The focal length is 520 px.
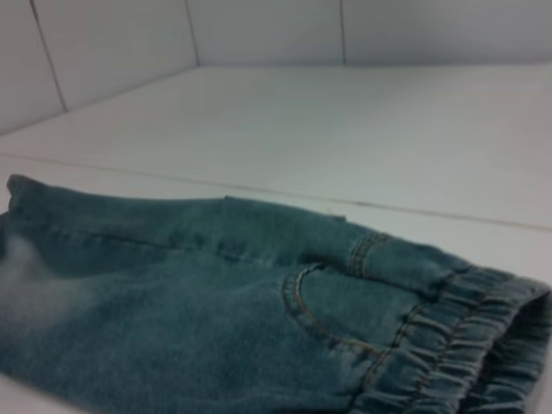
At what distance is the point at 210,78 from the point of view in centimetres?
114.7

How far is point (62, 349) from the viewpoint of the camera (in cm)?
33.7

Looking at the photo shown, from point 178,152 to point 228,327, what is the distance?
1.392 feet

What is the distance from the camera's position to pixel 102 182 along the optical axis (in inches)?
25.21

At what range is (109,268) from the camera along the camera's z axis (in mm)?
422

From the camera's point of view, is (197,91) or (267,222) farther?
(197,91)

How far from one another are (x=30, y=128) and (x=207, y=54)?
0.475 m

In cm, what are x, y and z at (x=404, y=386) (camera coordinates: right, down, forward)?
(6.2, 9.0, 26.6)

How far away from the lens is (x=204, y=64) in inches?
49.95

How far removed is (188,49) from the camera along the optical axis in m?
1.228

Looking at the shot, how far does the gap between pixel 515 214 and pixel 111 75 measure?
2.883 ft

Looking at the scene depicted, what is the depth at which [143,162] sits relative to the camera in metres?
0.687

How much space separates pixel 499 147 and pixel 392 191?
0.499 ft

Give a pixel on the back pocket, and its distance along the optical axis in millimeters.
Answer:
(345, 320), 310 millimeters

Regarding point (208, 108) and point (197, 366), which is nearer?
point (197, 366)

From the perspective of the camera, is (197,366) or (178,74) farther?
(178,74)

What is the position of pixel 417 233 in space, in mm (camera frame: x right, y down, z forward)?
(108, 20, 416)

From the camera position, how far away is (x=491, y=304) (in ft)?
0.988
